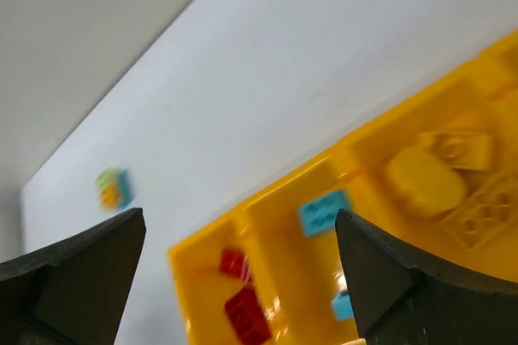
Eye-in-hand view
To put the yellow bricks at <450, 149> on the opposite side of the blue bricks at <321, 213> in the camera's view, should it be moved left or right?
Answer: left
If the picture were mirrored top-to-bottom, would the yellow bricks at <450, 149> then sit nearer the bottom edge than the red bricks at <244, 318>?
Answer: yes
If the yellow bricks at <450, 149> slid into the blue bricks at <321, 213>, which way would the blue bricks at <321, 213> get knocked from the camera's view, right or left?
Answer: left
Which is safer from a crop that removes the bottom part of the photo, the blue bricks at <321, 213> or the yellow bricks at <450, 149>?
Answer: the yellow bricks
